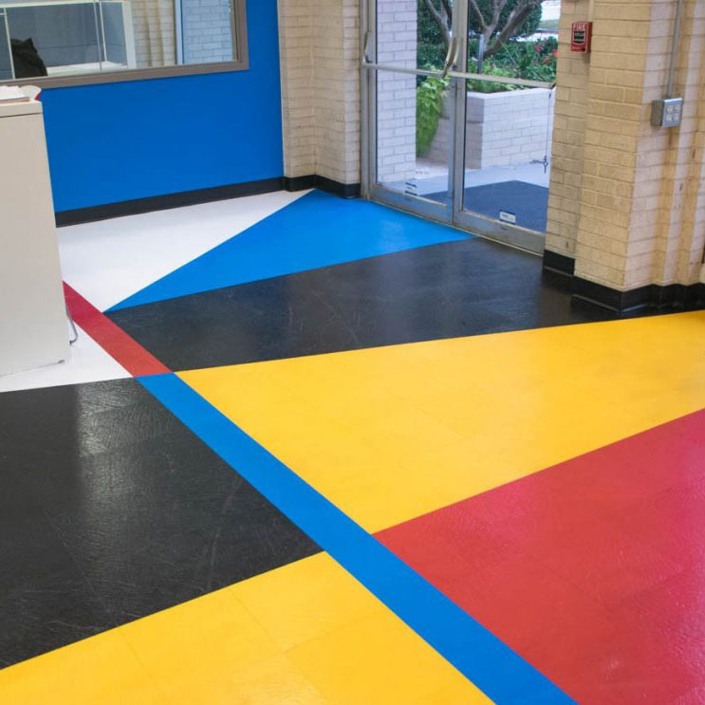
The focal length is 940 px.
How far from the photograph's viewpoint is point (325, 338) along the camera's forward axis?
4.98 m

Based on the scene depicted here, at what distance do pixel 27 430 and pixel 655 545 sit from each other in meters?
2.56

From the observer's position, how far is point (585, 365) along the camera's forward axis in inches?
179

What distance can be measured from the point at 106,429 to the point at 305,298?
1.85 metres

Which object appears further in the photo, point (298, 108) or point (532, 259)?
point (298, 108)

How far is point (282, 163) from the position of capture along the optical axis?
7945 mm

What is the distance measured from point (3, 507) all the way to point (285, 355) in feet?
5.66

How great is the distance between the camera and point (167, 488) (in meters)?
3.54

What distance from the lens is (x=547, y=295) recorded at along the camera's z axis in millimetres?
5539

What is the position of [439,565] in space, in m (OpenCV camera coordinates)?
(0.28, 0.69, 3.06)

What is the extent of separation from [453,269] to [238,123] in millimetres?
2593

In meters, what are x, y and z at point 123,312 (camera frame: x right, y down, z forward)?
(-1.31, -0.23, 5.35)

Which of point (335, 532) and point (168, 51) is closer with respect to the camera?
point (335, 532)

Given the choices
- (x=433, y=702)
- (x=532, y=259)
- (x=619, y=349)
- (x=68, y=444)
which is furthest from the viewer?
(x=532, y=259)

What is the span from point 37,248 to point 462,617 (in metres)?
2.74

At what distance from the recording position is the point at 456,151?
664cm

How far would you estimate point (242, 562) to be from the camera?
10.2 feet

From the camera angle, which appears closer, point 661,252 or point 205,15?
point 661,252

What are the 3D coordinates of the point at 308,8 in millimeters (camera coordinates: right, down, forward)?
(-349, -2755, 7492)

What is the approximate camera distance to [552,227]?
588 cm

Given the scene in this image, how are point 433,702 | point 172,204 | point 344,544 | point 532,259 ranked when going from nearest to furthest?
point 433,702 < point 344,544 < point 532,259 < point 172,204

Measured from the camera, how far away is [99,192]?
280 inches

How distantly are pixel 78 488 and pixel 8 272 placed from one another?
1346mm
